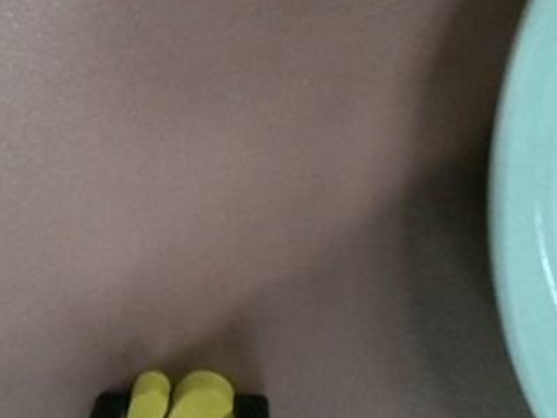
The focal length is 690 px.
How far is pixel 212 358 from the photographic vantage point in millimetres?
152

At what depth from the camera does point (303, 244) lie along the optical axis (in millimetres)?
147

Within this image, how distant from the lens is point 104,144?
0.137m

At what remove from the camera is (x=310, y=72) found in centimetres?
13.7

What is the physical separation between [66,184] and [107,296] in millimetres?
26

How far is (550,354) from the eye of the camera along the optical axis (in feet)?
0.449

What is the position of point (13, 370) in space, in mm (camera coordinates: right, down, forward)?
(-59, 36, 149)

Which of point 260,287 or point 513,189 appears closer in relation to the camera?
point 513,189

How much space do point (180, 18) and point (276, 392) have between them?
0.084m

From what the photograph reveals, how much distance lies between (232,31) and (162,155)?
2.9cm

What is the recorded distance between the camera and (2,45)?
0.426 ft

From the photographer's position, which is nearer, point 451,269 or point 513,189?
point 513,189

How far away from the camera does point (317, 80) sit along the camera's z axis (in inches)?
5.42

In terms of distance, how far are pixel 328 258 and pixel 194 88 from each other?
46mm

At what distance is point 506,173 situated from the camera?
119 millimetres

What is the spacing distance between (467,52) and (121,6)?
0.225 ft

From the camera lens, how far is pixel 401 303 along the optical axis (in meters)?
0.153

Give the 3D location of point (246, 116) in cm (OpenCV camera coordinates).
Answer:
(-0.7, -1.9, 13.8)

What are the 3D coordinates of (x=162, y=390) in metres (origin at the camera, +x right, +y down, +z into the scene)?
(-0.025, 0.039, 0.147)

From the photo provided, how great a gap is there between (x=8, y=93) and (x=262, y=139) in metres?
0.052
